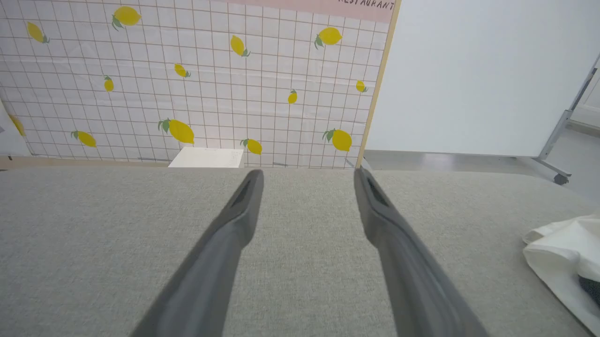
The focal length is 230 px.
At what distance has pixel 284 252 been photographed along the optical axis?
8.89 inches

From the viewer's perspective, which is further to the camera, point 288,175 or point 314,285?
point 288,175

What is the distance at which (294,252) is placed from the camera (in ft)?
0.744

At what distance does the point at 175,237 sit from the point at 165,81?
642mm

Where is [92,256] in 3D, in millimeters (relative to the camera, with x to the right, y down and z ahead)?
(-187, 88, 204)

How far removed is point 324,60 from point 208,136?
46.4 cm

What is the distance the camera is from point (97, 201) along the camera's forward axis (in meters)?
0.270

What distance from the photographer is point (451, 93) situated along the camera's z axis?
968 mm

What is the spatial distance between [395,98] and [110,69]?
3.286 ft

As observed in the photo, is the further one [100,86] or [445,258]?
[100,86]

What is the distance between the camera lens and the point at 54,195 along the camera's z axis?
27.6cm

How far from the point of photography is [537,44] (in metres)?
0.893

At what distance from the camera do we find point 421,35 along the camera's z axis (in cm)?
84.2

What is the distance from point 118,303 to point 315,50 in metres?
0.714

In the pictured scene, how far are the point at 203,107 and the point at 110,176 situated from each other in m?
0.480

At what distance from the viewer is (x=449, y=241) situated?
25.9 cm

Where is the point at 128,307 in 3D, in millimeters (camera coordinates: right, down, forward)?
(-129, 112, 170)

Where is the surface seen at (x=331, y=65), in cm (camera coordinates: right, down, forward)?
(10.4, -29.9, 72.2)

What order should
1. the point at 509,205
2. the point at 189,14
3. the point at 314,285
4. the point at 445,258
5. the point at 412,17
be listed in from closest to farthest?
the point at 314,285, the point at 445,258, the point at 509,205, the point at 189,14, the point at 412,17

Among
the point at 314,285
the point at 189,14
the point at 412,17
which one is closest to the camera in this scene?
the point at 314,285

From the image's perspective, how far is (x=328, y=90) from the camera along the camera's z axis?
2.494 feet

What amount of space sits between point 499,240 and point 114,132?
102.3 centimetres
